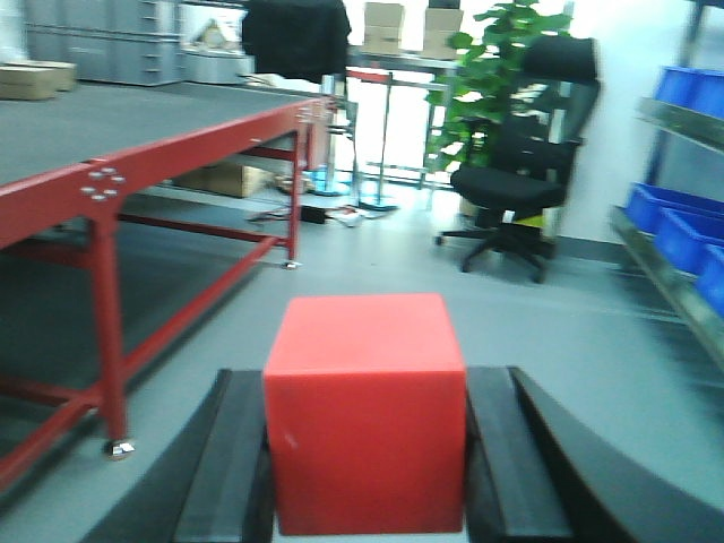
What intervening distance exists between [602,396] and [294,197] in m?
1.542

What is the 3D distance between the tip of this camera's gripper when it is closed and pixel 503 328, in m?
2.300

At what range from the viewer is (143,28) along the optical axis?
94.68 inches

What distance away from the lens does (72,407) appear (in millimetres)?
1481

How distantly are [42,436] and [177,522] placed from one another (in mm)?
1557

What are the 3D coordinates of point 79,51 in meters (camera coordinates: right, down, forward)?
(-1.229, -0.870, 2.445)

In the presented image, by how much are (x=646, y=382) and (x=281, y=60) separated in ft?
6.887

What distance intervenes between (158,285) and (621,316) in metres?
2.061

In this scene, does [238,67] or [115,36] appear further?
[238,67]

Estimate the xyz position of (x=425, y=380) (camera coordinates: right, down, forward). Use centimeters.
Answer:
(1.0, 2.0, 8.9)

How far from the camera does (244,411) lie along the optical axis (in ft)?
0.329

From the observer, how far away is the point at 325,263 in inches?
113.30

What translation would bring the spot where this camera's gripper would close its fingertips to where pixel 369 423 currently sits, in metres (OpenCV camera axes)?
(0.001, -0.002, -0.030)

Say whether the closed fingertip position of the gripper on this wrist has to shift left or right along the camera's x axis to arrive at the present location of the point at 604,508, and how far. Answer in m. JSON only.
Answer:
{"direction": "right", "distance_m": 0.028}

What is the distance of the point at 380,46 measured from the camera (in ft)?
11.745

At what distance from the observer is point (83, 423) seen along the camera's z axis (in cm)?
157.5

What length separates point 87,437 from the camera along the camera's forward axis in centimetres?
152.4

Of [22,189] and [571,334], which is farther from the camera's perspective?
[571,334]

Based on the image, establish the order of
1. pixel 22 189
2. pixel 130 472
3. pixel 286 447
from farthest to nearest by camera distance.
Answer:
1. pixel 130 472
2. pixel 22 189
3. pixel 286 447

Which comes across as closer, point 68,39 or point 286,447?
point 286,447

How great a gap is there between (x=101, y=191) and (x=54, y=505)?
2.389 feet

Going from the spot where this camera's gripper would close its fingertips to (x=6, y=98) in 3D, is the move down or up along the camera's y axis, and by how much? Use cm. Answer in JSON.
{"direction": "up", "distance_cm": 53.8}

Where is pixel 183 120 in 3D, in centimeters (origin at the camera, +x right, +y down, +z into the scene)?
(-57.3, -42.1, 179.7)

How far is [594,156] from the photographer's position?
10.131 ft

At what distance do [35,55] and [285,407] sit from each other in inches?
114.25

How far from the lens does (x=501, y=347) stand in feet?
7.090

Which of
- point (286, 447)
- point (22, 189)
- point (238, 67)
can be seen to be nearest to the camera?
point (286, 447)
